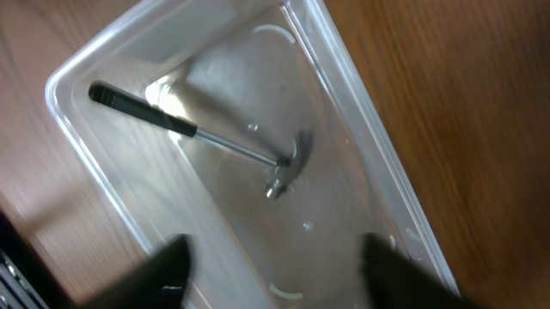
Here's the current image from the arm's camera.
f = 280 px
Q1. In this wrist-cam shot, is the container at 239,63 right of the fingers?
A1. No

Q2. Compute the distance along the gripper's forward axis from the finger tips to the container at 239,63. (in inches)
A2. 7.9 inches

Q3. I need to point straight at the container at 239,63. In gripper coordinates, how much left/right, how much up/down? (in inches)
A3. Left: 1.3 inches, up: 1.5 inches

